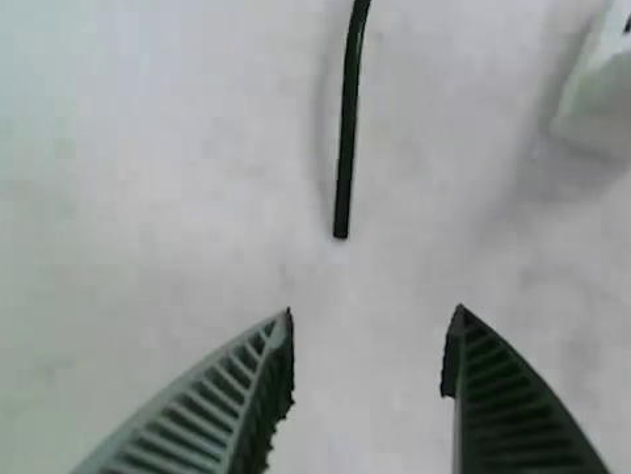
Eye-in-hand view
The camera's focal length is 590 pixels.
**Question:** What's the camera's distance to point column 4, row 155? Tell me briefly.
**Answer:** The depth at point column 4, row 155 is 0.213 m.

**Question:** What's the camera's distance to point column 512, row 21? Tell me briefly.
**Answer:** The depth at point column 512, row 21 is 0.190 m.

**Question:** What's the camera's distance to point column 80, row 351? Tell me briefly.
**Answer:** The depth at point column 80, row 351 is 0.197 m.

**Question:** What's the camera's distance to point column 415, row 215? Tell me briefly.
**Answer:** The depth at point column 415, row 215 is 0.186 m.

